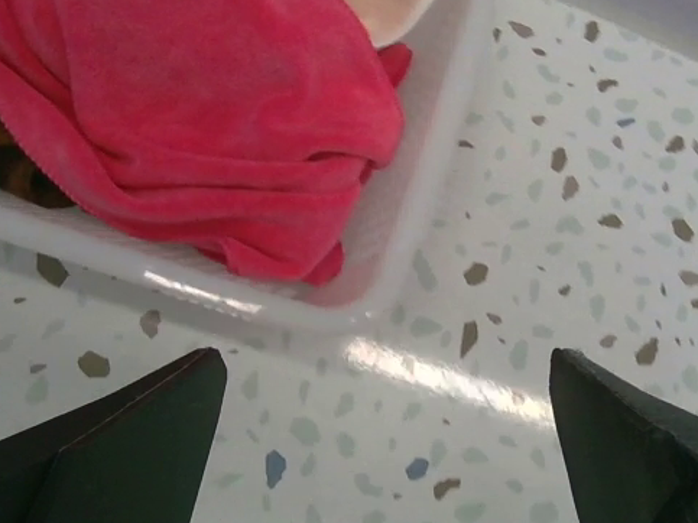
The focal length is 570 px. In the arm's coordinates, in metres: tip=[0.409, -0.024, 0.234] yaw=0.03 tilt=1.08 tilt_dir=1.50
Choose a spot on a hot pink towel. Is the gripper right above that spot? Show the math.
Hot pink towel: pixel (190, 80)
Where the gripper would land: (330, 384)
Gap right in the image: about -0.083 m
Gap up in the image: about 0.150 m
Image right, in the arm's axes = (cos(yaw), sin(yaw)) = (cos(0.03), sin(0.03)) = (1.000, 0.030)
Image up, in the arm's axes = (-sin(yaw), cos(yaw)) = (-0.030, 1.000)
Move = gap right * image right + gap up * image up = -0.083 * (1.000, 0.030) + 0.150 * (-0.030, 1.000) = (-0.088, 0.148) m
Target = tip + move = (0.409, -0.024) + (-0.088, 0.148) = (0.321, 0.124) m
Length of the move = sqrt((-0.088)^2 + 0.148^2) = 0.172 m
Lined up (within 0.02 m)? 0.172 >= 0.02, so no
